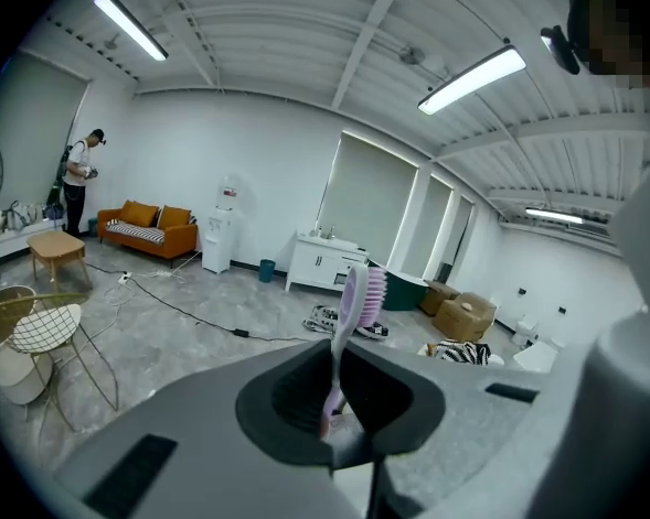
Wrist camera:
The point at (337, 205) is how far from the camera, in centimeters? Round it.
I'd estimate 250cm.
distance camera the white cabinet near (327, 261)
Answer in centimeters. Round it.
Approximately 214cm.
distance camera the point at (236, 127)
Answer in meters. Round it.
Depth: 1.88m.
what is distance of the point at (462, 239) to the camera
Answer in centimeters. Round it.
Approximately 315cm.
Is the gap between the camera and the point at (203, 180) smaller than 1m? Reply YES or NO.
NO
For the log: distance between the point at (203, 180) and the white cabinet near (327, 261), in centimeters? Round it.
approx 217cm
